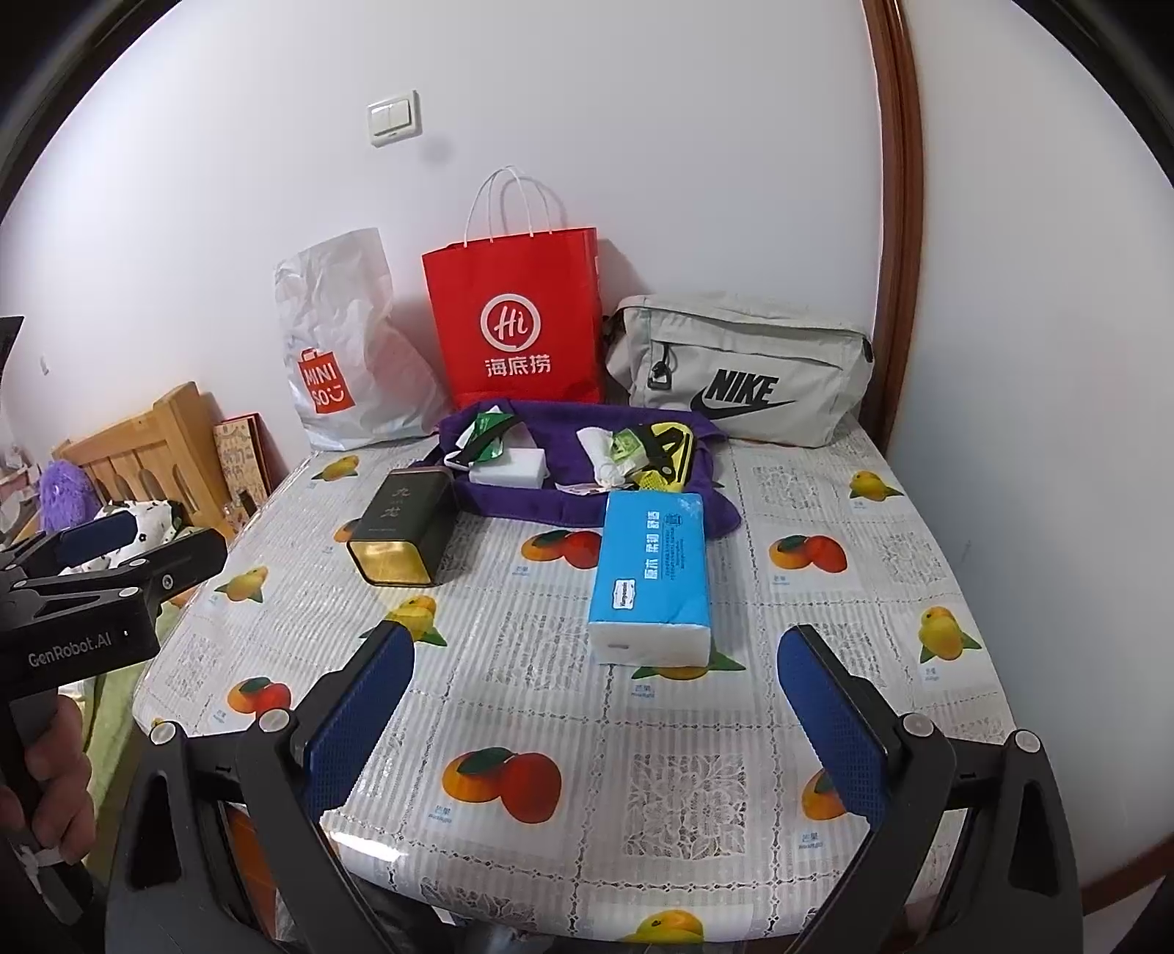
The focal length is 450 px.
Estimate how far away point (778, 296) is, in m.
0.65
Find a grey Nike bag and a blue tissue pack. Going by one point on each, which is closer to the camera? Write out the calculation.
Grey Nike bag: pixel (764, 369), depth ≈ 54.3 cm
Blue tissue pack: pixel (650, 597), depth ≈ 32.1 cm
Depths: 32.1 < 54.3
Closer to the camera: blue tissue pack
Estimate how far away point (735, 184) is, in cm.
54.8
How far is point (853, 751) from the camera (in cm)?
6.8
